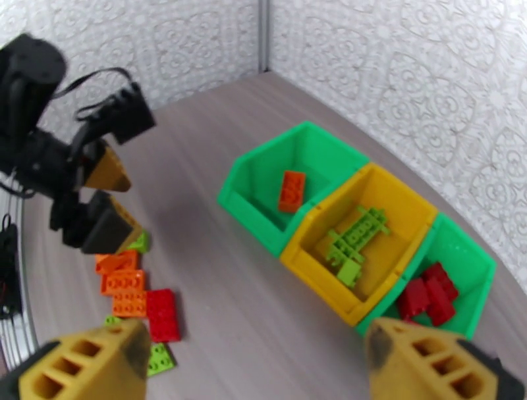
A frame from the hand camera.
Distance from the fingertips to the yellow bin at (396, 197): 31.7 centimetres.
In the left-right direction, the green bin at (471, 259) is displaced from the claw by 27.8 centimetres right.
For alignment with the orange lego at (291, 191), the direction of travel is right.
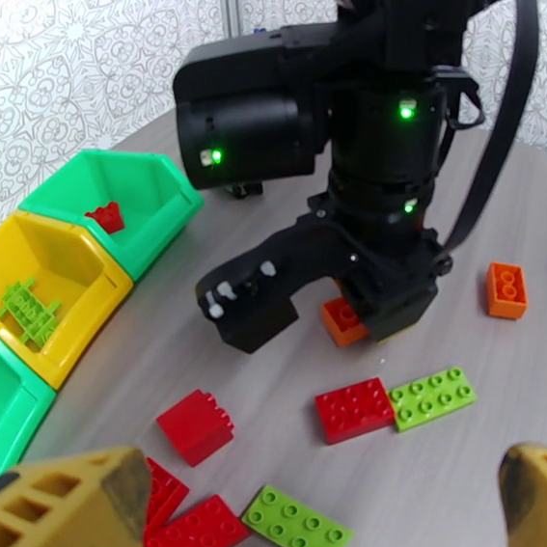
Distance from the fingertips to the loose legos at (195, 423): 17.8 centimetres.
